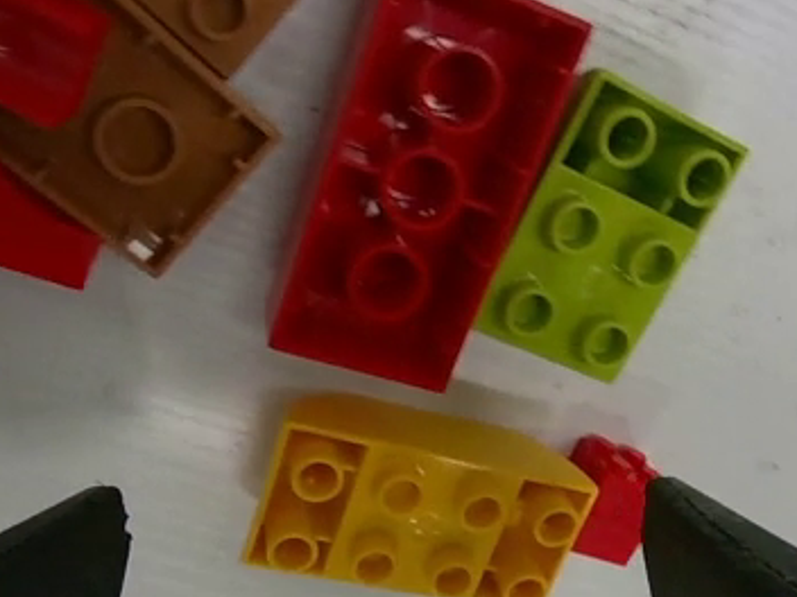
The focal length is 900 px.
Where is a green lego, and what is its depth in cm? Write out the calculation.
Location: (639, 175)
Opposite edges: (547, 355), (672, 106)
Size in pixels = √((672 − 547)² + (355 − 106)²) = 279 px
Physical size ≈ 4.6 cm
Depth = focal length × physical size / size in pixels = 900 × 4.6 / 279 = 14.8 cm
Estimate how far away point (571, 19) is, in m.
0.131
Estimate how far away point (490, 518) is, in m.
0.170
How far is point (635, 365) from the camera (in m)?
0.186
